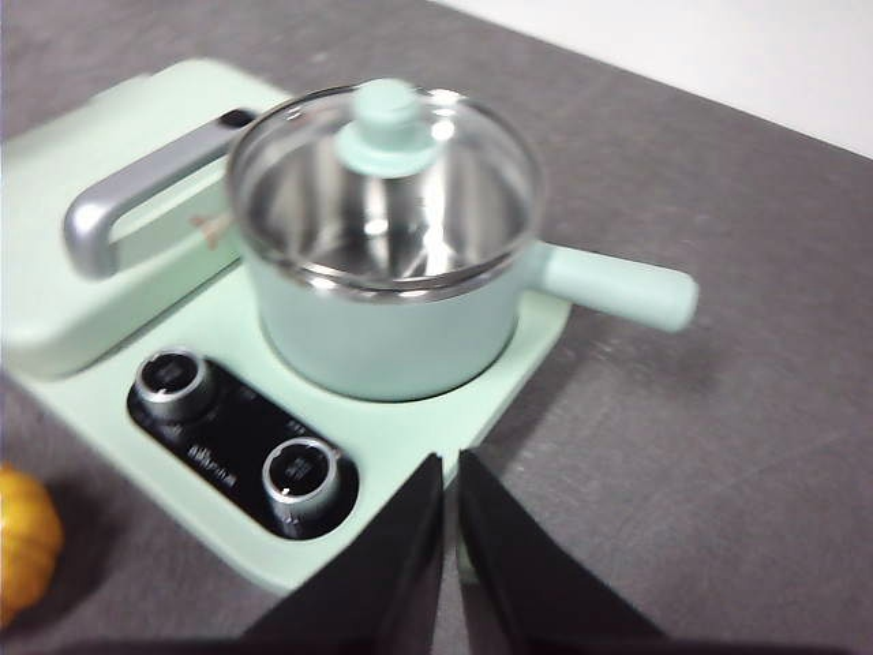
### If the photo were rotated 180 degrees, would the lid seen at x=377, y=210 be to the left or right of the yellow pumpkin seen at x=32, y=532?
Left

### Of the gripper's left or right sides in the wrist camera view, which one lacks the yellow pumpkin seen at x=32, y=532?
Right

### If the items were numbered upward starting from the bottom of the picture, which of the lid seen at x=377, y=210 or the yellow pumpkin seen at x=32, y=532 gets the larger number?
The lid

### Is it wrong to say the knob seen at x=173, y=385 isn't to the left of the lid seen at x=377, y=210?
Yes

